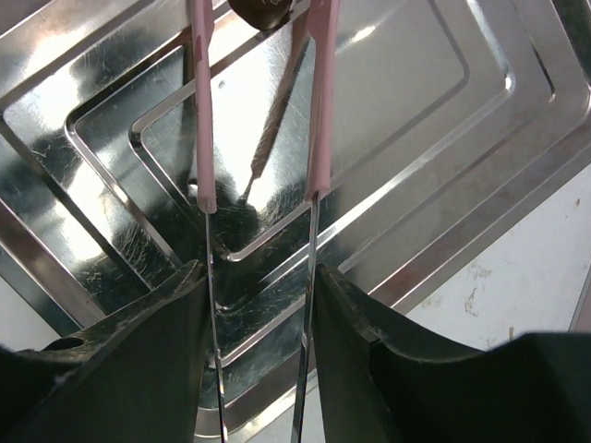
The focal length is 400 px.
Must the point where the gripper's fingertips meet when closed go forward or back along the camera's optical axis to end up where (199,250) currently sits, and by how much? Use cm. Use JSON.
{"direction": "forward", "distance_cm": 6.3}

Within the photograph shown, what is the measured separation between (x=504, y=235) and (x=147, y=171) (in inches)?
8.66

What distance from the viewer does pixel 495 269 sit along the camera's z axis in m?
0.265

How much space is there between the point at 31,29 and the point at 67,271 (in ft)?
0.384

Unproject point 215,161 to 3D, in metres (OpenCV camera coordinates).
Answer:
(-0.042, -0.031, 0.207)

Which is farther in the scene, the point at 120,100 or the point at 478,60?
the point at 478,60

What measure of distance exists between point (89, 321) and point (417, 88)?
21.9cm

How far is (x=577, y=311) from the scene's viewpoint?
0.938ft

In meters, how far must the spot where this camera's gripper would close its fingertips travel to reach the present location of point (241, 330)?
0.090

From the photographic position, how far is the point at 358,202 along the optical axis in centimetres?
23.2

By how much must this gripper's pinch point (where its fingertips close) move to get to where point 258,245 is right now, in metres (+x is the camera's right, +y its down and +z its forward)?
(-0.007, -0.005, 0.072)

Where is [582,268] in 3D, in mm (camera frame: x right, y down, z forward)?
(194, 32, 283)

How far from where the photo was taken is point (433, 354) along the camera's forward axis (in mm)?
66

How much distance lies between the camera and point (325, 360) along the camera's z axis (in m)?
0.111

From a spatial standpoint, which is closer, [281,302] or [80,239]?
[80,239]

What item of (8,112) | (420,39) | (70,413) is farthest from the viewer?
(420,39)

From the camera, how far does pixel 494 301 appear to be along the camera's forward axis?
0.882 feet

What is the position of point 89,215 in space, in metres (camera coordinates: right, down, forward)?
(-0.104, -0.003, 0.195)

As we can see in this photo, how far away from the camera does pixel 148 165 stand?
19.9 cm

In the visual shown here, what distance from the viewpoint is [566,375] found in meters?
0.034

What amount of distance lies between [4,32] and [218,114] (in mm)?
104

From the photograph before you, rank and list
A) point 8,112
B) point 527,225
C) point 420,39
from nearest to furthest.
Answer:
point 8,112, point 420,39, point 527,225

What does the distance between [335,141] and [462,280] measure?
4.78 inches

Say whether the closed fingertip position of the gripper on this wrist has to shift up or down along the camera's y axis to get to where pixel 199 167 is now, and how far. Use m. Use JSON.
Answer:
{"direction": "up", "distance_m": 0.044}

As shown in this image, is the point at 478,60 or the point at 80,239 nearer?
the point at 80,239

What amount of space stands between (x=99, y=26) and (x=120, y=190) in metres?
0.079

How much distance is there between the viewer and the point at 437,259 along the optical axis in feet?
0.805
